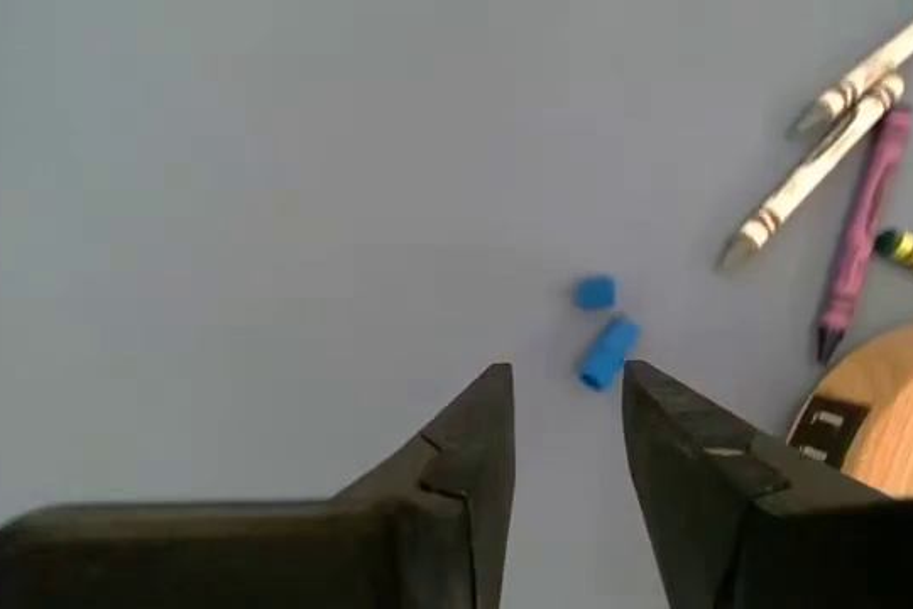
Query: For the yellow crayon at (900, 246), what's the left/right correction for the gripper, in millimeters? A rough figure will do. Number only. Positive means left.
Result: -119
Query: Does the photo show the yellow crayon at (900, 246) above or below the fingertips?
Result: above
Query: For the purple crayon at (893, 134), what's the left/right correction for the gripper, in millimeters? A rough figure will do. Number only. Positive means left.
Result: -117
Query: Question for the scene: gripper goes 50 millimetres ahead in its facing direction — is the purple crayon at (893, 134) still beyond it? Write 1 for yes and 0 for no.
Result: 1
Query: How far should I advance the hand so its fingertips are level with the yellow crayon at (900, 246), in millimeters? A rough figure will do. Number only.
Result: 83
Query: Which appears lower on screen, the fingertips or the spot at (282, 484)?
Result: the spot at (282, 484)
